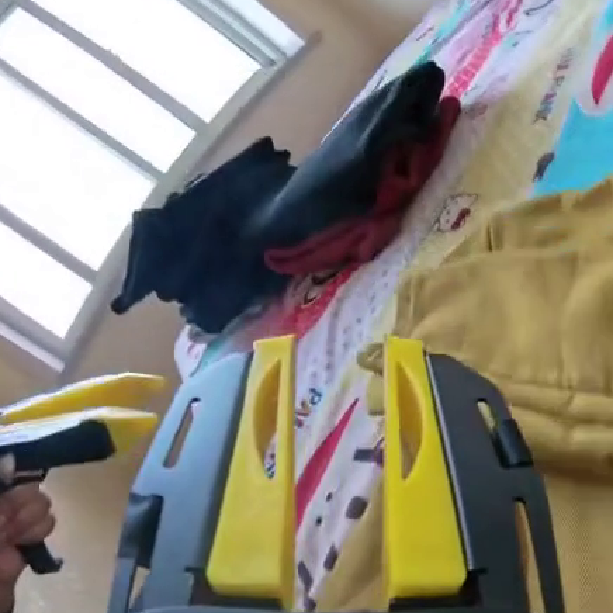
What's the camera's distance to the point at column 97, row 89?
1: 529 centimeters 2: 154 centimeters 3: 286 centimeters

2

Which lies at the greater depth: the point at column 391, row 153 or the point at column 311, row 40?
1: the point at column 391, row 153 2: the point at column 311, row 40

2

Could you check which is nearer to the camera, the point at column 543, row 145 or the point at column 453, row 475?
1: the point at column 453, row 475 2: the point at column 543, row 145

1

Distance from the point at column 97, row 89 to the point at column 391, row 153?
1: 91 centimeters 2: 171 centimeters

2

